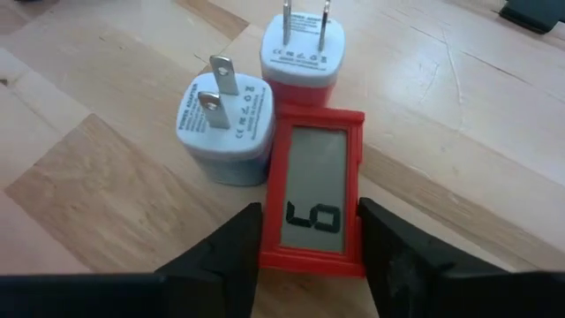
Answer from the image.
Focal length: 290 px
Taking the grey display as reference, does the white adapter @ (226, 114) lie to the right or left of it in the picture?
left

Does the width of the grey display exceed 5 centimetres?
no

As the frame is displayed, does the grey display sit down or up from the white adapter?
down

